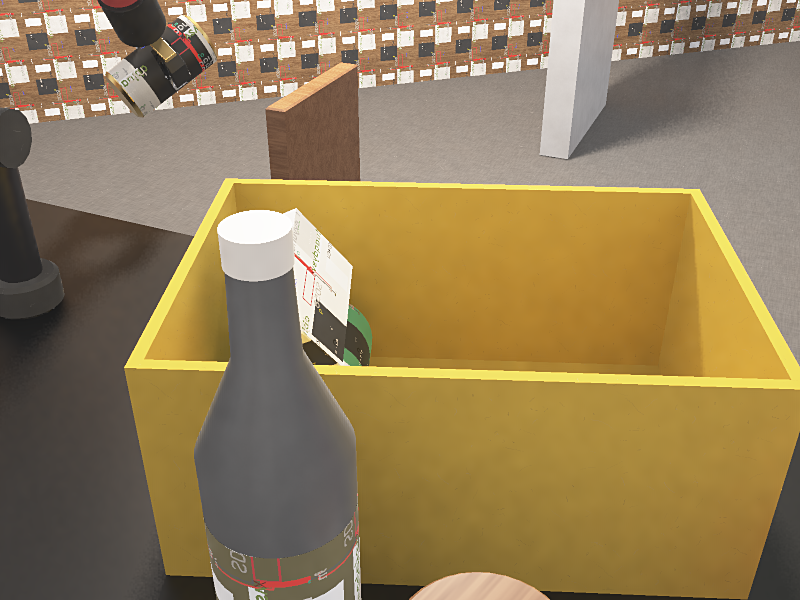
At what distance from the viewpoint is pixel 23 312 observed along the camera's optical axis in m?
0.84

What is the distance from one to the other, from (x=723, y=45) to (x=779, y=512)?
3562mm

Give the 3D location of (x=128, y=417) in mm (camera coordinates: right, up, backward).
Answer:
(-223, -96, -724)

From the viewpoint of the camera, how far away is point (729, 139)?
2903 mm

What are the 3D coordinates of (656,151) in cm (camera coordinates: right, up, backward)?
(81.8, 47.4, -281.4)

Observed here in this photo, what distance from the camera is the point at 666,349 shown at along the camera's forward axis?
754 mm

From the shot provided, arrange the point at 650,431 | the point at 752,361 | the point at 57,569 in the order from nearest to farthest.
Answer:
the point at 650,431 < the point at 752,361 < the point at 57,569

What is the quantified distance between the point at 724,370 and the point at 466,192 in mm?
238

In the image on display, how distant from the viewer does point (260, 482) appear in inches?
15.12

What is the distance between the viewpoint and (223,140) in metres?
2.89

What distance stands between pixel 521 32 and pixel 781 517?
3066 mm

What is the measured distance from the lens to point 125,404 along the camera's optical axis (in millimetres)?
739

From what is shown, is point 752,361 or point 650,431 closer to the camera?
point 650,431

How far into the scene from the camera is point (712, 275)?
0.63 metres

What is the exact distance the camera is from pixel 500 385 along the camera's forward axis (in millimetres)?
489

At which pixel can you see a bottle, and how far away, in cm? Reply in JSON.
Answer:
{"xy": [274, 439], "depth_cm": 38.2}

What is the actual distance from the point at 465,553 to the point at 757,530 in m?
0.18

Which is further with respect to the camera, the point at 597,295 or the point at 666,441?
the point at 597,295
